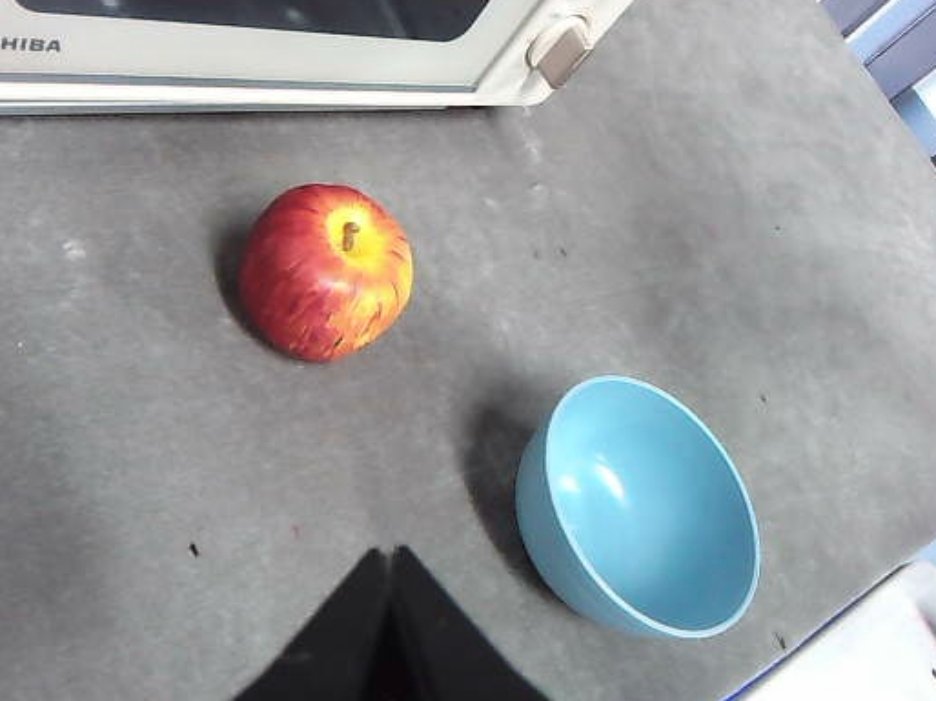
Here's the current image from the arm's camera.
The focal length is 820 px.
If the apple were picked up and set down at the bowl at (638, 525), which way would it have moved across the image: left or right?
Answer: right
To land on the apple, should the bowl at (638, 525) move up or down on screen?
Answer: up
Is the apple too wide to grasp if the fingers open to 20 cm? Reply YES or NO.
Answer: NO
